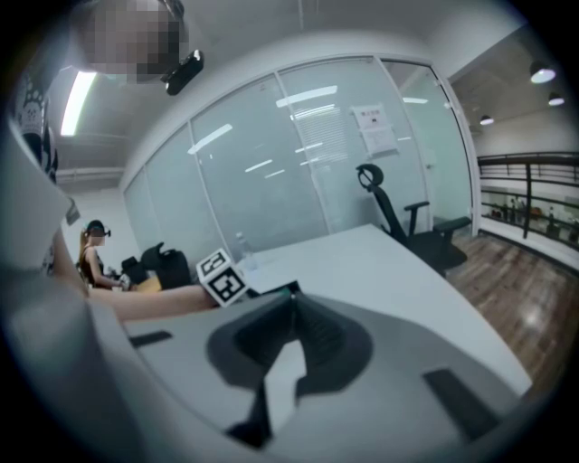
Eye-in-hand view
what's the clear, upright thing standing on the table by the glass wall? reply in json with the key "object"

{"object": "plastic bottle"}

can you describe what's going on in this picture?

it's a fisheye view of a bright office-like room with a white table, frosted glass panels and a wood-look floor. someone's arm reaches in from the left near a cube with black and white markers, and another person in a dark cap is further back. there's an empty office chair on the far side of the table and a railing off to the right.

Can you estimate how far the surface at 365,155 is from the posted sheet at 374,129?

274 mm

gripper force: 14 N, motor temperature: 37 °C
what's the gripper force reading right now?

14 N

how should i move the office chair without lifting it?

hold the backrest and roll it gently

